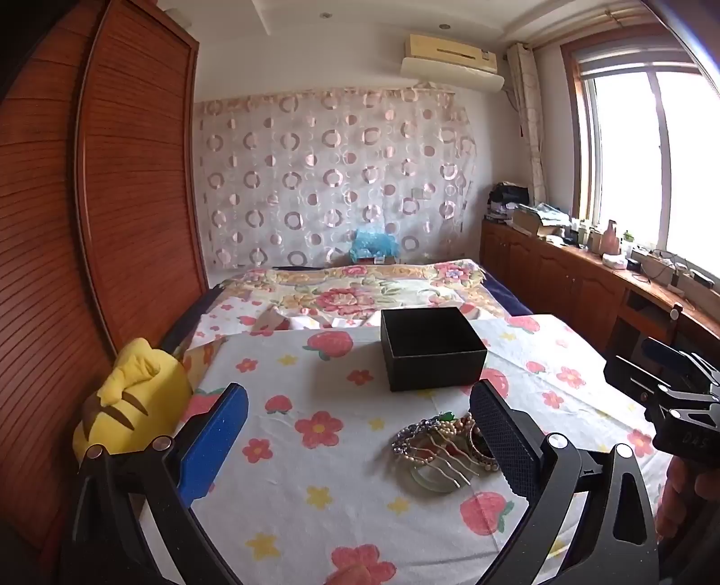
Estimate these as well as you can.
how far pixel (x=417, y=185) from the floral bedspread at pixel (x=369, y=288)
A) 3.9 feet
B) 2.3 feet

A

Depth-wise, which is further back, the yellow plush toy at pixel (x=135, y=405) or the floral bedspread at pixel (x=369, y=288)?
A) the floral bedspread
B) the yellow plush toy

A

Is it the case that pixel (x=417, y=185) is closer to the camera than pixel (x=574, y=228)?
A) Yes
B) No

B

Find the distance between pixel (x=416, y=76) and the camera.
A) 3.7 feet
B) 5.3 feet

B

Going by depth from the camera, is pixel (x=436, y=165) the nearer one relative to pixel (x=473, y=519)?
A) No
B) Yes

A

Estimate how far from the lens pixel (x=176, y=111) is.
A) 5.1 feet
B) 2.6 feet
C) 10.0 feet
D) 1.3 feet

B

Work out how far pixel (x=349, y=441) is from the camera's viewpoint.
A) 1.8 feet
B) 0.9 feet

B

